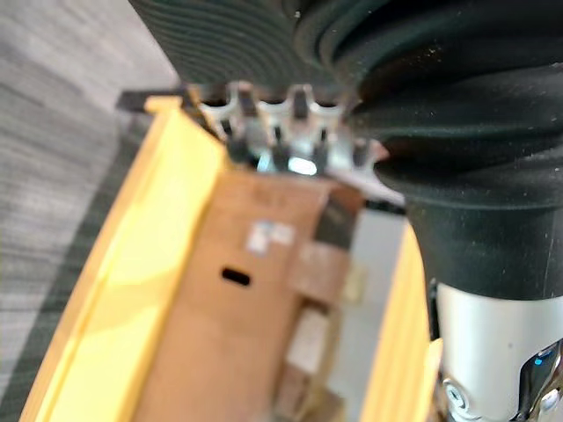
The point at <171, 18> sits 6.3 cm from the camera.
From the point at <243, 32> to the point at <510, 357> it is 9.7 cm.
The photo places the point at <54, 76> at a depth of 46.9 cm.
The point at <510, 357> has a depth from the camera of 6.1 cm.
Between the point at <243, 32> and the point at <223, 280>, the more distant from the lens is the point at <223, 280>.
